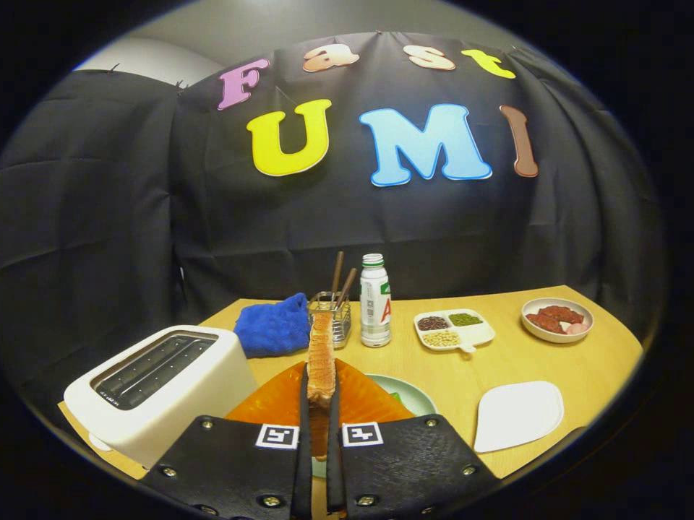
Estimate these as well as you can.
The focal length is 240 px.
(1) what depth is pixel (261,321) at
Answer in centimetres.
Solution: 45.6 centimeters
(2) Which is nearer to us in this shot, pixel (157,386) or pixel (204,133)?
Solution: pixel (157,386)
(3) From where the camera sits, does pixel (310,263) lie nearer than pixel (181,332)?
Solution: no
(4) At what distance from the camera does pixel (428,244) appear, in centimetres?
Solution: 65.4 centimeters
(5) Pixel (345,235) — depth, in centimetres?
Solution: 70.1 centimeters
(6) need distance pixel (310,263) to pixel (204,133)
Answer in centimetres.
Solution: 80.5 centimeters
